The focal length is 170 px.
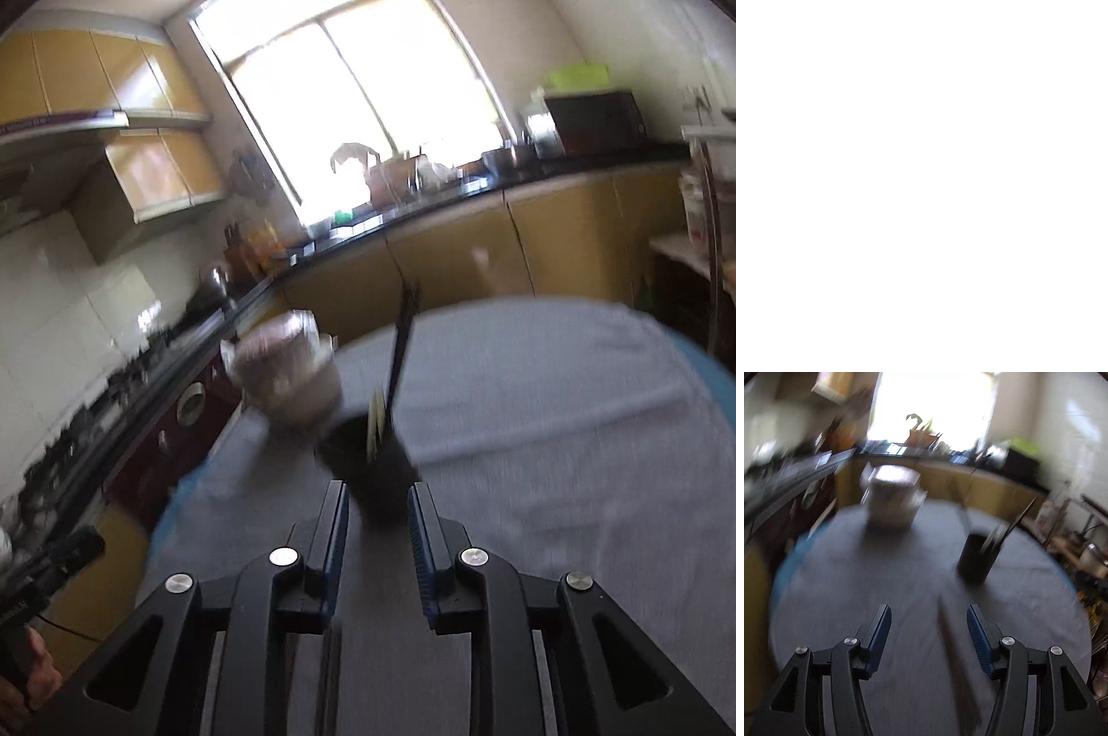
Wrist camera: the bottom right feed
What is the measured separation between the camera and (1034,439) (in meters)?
1.337

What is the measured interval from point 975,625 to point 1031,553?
600 millimetres

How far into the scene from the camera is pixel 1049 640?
27.4 centimetres

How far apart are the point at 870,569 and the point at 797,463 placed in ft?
2.064

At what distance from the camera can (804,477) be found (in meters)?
0.401

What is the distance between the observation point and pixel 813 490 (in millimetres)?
480

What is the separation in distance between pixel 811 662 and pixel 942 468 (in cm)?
124.4

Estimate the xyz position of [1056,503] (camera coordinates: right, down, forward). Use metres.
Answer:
(1.204, -0.493, 1.203)

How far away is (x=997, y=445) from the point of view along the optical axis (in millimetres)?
1334

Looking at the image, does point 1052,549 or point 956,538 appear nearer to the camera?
point 956,538

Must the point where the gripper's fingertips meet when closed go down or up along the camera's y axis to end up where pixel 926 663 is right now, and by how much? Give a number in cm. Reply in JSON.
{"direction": "down", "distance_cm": 12.4}

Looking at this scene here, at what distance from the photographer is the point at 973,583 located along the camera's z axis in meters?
0.376

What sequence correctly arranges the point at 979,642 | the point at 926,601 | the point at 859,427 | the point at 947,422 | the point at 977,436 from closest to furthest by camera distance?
the point at 979,642 → the point at 926,601 → the point at 859,427 → the point at 947,422 → the point at 977,436

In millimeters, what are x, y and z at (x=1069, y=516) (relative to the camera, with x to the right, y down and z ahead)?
(1220, -346, 1065)

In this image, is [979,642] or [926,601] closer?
[979,642]

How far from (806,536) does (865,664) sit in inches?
20.87

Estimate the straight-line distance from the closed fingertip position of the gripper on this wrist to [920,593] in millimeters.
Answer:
215

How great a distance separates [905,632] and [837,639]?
0.116 meters

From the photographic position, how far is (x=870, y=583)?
1.099 feet

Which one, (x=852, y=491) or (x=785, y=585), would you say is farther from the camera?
(x=852, y=491)

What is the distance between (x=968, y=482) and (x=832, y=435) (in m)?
1.258

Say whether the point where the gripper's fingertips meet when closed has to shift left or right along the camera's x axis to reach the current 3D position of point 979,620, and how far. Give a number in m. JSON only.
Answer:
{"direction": "right", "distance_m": 0.030}

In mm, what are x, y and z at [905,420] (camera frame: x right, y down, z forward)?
(-175, -1112, 1112)

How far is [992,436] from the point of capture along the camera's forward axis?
144.2cm

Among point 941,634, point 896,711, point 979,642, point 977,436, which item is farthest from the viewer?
point 977,436

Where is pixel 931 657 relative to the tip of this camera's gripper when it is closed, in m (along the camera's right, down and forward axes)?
(0.007, 0.119, 0.107)

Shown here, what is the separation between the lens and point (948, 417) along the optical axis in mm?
1336
